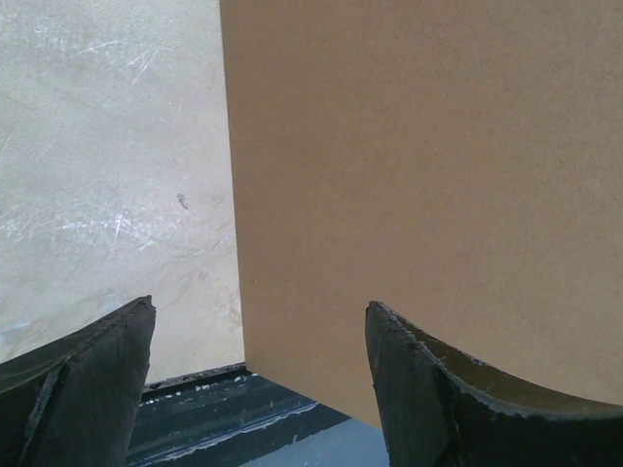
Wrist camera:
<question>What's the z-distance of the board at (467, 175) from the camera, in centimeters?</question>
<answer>That's 20.4 centimeters.</answer>
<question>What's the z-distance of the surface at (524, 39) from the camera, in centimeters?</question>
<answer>That's 16.8 centimeters.</answer>
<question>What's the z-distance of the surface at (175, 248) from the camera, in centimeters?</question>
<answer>That's 27.3 centimeters.</answer>
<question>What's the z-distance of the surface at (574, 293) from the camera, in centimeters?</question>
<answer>That's 20.2 centimeters.</answer>
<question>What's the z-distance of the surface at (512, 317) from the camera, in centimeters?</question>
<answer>That's 22.0 centimeters.</answer>
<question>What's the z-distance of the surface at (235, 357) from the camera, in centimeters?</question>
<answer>That's 35.1 centimeters.</answer>
